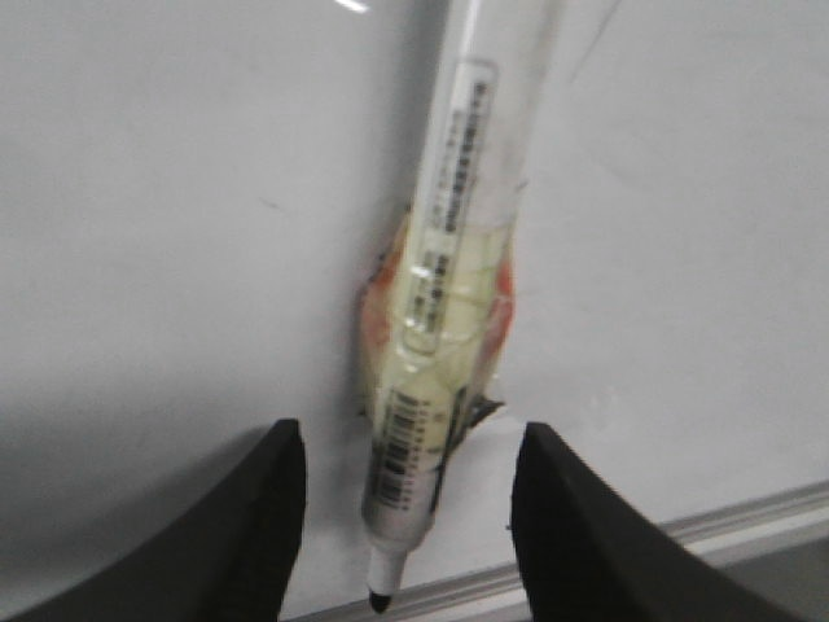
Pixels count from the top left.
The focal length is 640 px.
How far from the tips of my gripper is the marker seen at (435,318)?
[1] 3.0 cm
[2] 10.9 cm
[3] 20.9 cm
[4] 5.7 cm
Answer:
[1] 3.0 cm
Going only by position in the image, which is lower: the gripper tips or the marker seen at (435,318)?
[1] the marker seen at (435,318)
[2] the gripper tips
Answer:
[2] the gripper tips
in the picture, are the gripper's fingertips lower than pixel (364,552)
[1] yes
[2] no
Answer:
[2] no
